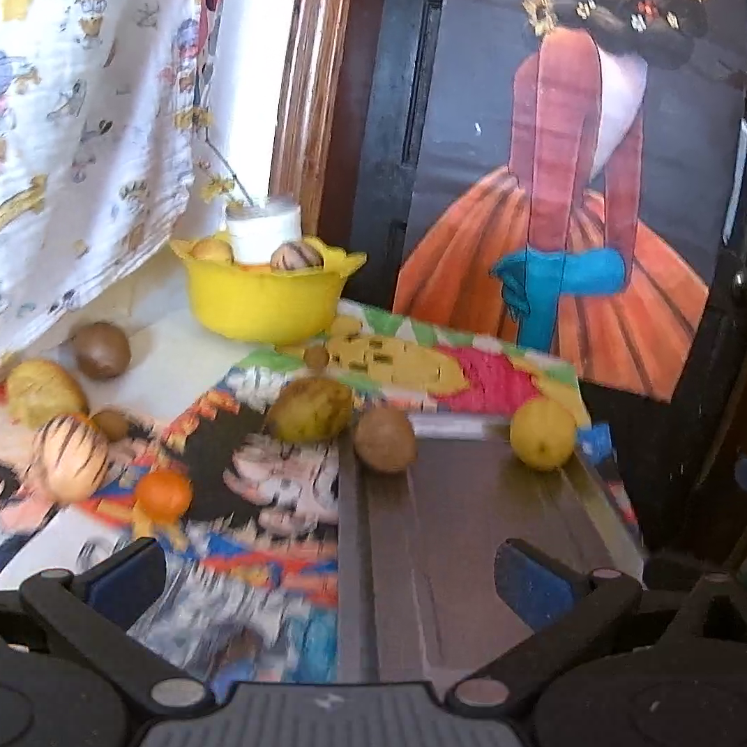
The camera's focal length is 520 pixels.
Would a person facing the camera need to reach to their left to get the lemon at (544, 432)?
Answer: Yes
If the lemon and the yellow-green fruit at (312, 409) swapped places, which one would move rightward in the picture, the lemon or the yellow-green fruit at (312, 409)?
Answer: The yellow-green fruit
